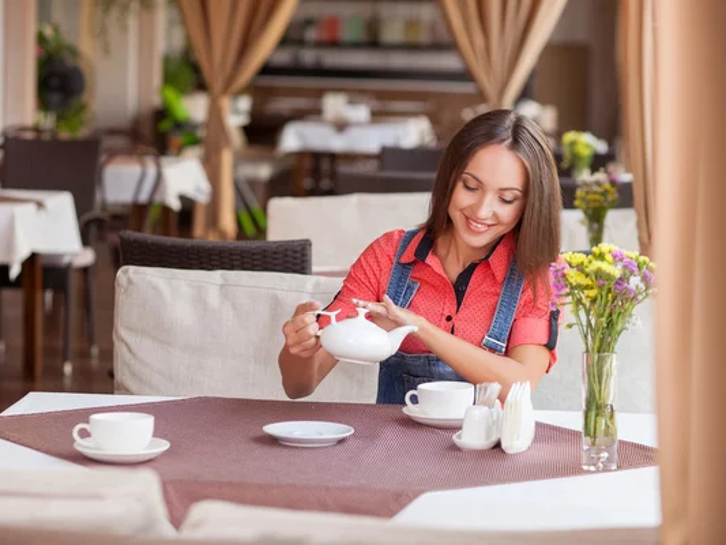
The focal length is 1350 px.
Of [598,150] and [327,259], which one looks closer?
[327,259]

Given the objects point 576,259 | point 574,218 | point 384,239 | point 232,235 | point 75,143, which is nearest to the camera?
point 576,259

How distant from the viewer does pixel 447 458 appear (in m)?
2.00

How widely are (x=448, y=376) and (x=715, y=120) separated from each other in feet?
4.96

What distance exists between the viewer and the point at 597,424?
6.62 ft

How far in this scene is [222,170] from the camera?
968 centimetres

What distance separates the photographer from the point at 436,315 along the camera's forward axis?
263cm

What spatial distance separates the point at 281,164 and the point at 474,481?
38.4ft

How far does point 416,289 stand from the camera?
2.65m

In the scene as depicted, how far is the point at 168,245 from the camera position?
3184mm

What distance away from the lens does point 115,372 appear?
2989mm

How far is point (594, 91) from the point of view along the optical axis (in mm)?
16706

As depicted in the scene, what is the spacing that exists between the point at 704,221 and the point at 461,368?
4.30 ft

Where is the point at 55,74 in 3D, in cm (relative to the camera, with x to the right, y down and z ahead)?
(-236, -152, 1036)

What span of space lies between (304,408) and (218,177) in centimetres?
745

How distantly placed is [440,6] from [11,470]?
333 inches

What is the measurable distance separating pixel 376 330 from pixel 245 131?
517 inches

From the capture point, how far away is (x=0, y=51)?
936 centimetres

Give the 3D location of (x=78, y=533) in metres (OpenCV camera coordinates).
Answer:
(-0.25, 0.23, 1.18)

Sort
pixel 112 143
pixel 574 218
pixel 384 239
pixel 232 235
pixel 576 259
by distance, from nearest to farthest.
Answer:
pixel 576 259, pixel 384 239, pixel 574 218, pixel 232 235, pixel 112 143

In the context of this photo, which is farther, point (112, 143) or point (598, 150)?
point (112, 143)

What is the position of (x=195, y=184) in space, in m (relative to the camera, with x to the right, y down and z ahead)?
(-1.04, -0.55, 8.40)

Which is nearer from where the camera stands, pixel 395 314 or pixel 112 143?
pixel 395 314
